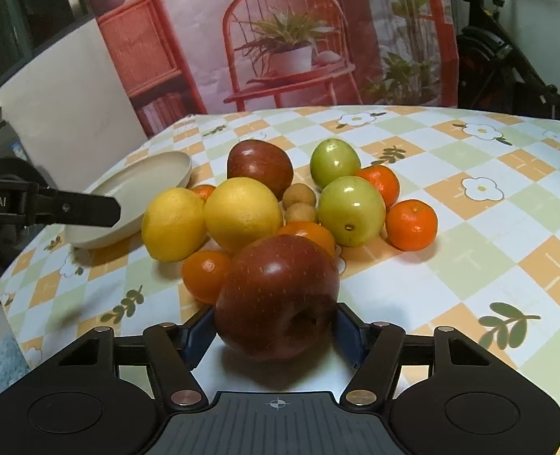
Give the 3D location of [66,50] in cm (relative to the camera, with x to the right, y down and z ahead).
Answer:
(-86.9, -74.6, 81.8)

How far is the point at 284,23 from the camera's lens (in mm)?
777

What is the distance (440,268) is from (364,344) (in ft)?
0.361

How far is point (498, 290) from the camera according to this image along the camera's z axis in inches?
5.73

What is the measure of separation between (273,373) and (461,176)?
0.779ft

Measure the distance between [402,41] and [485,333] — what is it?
1116 mm

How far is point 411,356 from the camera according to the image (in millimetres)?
84

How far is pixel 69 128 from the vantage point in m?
1.008

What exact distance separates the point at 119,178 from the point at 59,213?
0.325 meters

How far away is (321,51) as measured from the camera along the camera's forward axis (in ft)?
2.817

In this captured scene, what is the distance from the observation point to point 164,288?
0.748ft

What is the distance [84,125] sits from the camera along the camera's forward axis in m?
1.025

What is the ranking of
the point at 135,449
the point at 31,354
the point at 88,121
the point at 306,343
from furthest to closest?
the point at 88,121, the point at 31,354, the point at 306,343, the point at 135,449

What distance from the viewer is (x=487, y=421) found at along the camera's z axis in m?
0.039

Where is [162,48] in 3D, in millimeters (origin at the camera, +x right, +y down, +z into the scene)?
(-350, -543, 726)

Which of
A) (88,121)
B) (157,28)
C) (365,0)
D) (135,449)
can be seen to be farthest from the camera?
(88,121)

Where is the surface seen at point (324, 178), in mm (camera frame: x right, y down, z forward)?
(38, -42, 249)

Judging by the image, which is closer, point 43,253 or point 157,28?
point 43,253

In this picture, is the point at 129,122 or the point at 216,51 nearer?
the point at 216,51

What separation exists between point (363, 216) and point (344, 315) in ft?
0.278

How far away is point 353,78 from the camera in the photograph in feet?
3.070

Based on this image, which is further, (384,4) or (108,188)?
(384,4)

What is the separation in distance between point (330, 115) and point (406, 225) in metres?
0.314
